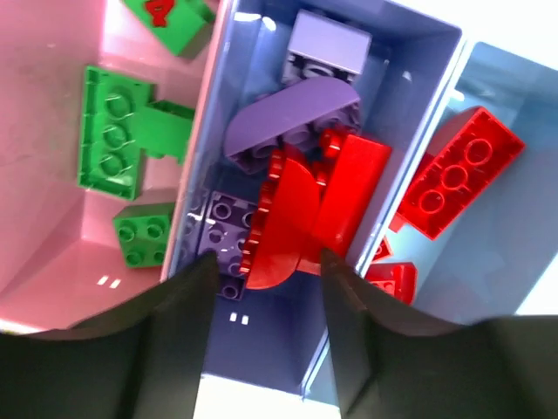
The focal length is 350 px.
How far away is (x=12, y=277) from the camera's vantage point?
159 mm

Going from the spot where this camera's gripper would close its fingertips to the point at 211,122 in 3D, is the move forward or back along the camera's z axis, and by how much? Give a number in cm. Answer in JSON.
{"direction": "back", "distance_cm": 2.0}

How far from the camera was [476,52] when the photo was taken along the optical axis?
0.404 ft

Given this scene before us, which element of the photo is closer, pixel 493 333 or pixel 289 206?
pixel 493 333

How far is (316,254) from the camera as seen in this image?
6.01 inches

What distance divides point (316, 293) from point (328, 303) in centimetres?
6.2

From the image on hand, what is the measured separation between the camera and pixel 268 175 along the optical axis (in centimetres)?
14.3

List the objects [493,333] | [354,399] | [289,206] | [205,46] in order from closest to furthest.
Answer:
[493,333], [354,399], [289,206], [205,46]

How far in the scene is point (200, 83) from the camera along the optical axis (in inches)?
6.99

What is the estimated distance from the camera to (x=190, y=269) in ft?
0.387

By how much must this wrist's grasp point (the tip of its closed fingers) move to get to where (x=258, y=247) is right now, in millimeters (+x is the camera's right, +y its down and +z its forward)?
(-5, -4, 3)

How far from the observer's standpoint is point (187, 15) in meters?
0.141

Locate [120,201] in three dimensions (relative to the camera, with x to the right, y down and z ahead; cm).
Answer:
(-9.5, -0.6, 20.3)

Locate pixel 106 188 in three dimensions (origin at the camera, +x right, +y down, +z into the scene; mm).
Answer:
(-97, -13, 191)

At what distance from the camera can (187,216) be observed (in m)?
0.141

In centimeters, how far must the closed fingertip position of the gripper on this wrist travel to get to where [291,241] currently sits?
1.2

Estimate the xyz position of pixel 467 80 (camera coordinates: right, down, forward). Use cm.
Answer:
(9.1, -6.4, 16.7)

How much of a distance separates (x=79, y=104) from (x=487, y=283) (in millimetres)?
217

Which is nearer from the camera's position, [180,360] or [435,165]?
[180,360]

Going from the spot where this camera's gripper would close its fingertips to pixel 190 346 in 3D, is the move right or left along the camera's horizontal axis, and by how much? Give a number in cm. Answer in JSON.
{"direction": "left", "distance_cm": 2.1}

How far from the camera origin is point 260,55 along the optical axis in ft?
0.560

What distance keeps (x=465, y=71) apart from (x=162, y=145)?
142 millimetres

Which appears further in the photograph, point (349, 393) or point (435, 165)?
point (435, 165)

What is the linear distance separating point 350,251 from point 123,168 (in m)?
0.127

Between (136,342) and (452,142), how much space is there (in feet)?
0.518

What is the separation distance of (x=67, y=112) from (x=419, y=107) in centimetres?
15.8

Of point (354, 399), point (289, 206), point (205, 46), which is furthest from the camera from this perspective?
point (205, 46)
